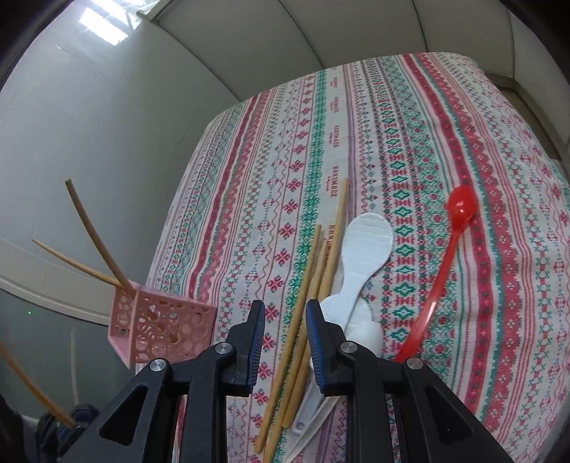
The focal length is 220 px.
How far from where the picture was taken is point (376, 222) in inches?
7.17

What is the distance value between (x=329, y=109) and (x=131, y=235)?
0.541 metres

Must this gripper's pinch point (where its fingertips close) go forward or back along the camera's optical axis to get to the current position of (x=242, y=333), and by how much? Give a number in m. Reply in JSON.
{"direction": "back", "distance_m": 0.038}

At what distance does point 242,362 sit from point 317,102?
344 millimetres

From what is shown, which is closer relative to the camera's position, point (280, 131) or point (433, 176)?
point (433, 176)

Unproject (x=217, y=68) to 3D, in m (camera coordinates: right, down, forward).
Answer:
(-0.279, -0.738, 0.634)

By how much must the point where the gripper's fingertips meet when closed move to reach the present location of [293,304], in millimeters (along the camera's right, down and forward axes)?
(5, 13, 66)

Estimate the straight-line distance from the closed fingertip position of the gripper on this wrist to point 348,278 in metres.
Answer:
0.070

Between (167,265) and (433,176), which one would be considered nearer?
(433,176)

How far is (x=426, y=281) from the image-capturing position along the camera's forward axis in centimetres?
14.5

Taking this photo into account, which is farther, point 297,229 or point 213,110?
point 213,110

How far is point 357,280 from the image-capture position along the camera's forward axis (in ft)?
0.566

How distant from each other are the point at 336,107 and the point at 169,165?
1.741ft

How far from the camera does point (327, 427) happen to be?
139 millimetres

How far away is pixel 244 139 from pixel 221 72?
0.656m

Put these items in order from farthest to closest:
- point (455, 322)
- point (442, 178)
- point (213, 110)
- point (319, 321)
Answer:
1. point (213, 110)
2. point (442, 178)
3. point (455, 322)
4. point (319, 321)

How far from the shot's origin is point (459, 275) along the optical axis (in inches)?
5.15

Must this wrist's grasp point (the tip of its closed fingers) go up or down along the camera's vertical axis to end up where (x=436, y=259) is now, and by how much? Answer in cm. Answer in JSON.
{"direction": "up", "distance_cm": 2.9}

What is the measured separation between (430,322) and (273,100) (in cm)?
41.5

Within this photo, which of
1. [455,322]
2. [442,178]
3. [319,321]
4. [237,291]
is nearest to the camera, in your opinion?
[319,321]

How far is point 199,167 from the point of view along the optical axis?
1.257ft

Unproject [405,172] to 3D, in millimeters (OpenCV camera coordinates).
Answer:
(117, -77, 184)

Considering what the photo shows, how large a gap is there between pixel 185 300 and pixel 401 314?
0.199 m

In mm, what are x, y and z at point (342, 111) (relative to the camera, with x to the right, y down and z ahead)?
(76, -188, 249)

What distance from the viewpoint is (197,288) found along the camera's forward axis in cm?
26.3

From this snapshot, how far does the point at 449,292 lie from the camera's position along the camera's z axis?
0.131 m

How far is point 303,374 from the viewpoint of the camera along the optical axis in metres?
0.165
